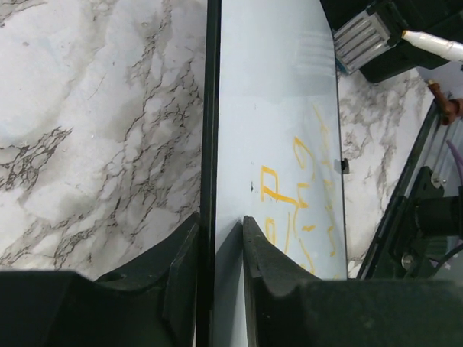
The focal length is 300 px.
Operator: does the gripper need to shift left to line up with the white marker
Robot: No
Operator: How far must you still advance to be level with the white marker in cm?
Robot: 10.7
